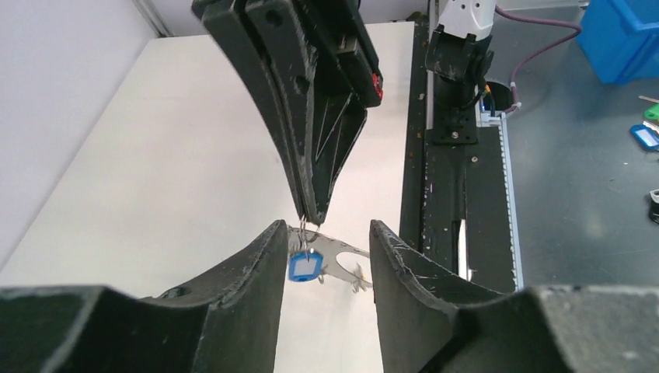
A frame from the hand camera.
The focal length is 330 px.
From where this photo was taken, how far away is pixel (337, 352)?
Maybe 43.7 centimeters.

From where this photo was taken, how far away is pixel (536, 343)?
Maybe 3.3 centimeters.

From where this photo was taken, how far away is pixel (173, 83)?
Maybe 78.7 centimeters.

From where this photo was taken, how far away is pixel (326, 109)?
Maybe 20.2 centimeters.

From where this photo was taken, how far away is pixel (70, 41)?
Maybe 70.9 centimeters.

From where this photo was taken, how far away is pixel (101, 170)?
Maybe 68.6 centimeters.

